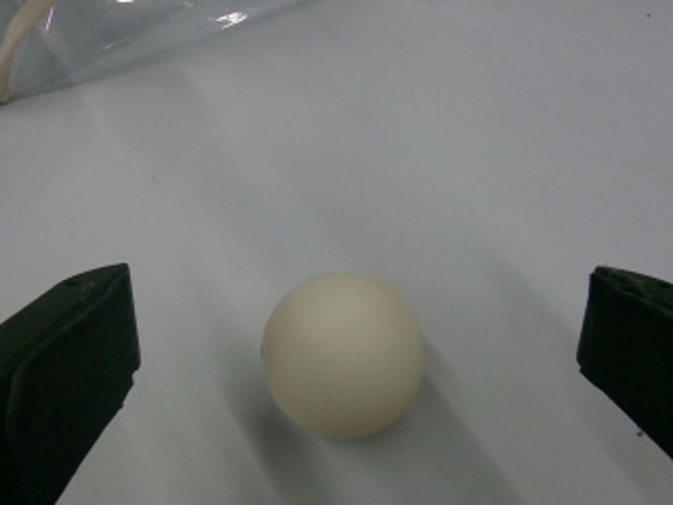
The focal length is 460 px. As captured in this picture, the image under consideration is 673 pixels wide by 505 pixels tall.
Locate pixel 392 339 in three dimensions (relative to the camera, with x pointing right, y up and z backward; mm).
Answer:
(12, -18, -97)

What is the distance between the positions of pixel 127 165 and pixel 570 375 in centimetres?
16.2

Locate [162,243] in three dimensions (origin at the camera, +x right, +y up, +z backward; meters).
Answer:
(-0.057, 0.003, -0.148)

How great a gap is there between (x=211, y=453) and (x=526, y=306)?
0.10 metres

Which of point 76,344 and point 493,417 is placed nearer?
point 76,344

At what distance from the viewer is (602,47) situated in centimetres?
21.4

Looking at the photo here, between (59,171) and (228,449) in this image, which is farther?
(59,171)

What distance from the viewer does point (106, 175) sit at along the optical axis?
0.530ft

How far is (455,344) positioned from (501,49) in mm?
147

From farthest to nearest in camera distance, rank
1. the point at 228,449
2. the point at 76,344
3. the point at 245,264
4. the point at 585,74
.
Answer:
the point at 585,74
the point at 245,264
the point at 228,449
the point at 76,344

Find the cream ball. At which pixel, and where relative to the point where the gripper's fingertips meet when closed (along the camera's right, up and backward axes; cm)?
(343, 354), offset (-0.3, -1.5, 1.8)

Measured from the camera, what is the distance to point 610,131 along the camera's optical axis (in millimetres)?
186

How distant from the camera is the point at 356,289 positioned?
0.336 feet

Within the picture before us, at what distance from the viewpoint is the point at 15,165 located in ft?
0.53

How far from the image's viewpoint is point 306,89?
0.19 metres

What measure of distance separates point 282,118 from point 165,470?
12.9cm

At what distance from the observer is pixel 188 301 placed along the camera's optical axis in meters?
0.14

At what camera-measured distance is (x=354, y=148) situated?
174 millimetres
